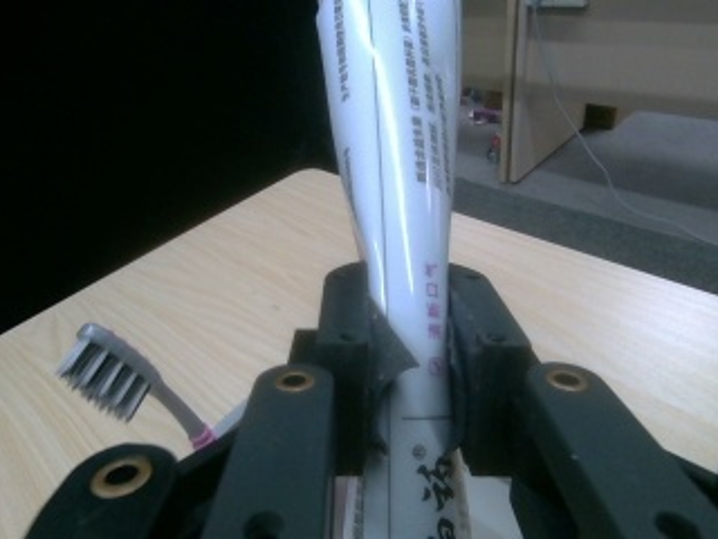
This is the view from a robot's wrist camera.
Input: Need the camera-distance difference: the spot at (77, 259) minus the spot at (620, 279).
Options: 27.1 centimetres | 7.4 centimetres | 14.2 centimetres
Output: 14.2 centimetres
Input: Is the spot at (443, 403) more remote from the camera than the spot at (45, 324)?
Options: Yes | No
Output: No
Input: How much farther from the viewer is the spot at (530, 106) than the spot at (710, 104)?
Options: 26.7 centimetres | 47.6 centimetres | 15.0 centimetres
Output: 47.6 centimetres
Input: Give the 3D distance separating the spot at (710, 104) and the spot at (620, 279).
Options: 66.2 centimetres | 124.2 centimetres
Output: 124.2 centimetres
